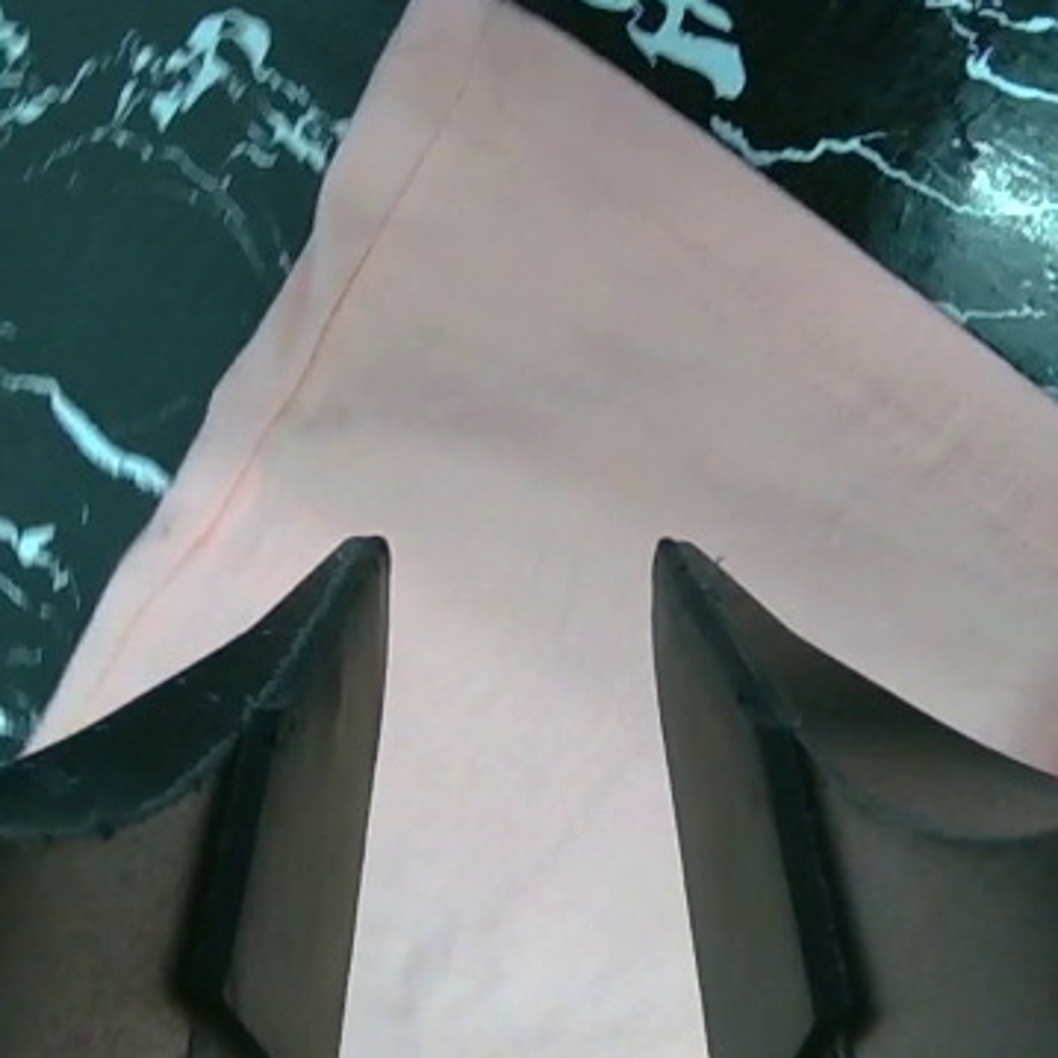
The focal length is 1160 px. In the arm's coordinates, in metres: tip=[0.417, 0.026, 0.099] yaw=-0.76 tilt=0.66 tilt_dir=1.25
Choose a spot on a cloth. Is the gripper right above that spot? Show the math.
Cloth: pixel (555, 349)
Where the gripper would land: (657, 407)
Gap right in the picture ≈ -0.020 m
Gap up in the picture ≈ 0.011 m
Picture right, in the arm's axes = (cos(yaw), sin(yaw)) = (cos(-0.76), sin(-0.76)) = (0.725, -0.689)
Picture up, in the arm's axes = (-sin(yaw), cos(yaw)) = (0.689, 0.725)
Move = gap right × picture right + gap up × picture up = -0.020 × (0.725, -0.689) + 0.011 × (0.689, 0.725) = (-0.007, 0.022) m
New position = tip + move = (0.417, 0.026) + (-0.007, 0.022) = (0.410, 0.048) m
Distance to move = √((-0.007)² + 0.022²) = 0.023 m
Lined up (within 0.02 m)? 0.023 ≥ 0.02, so no
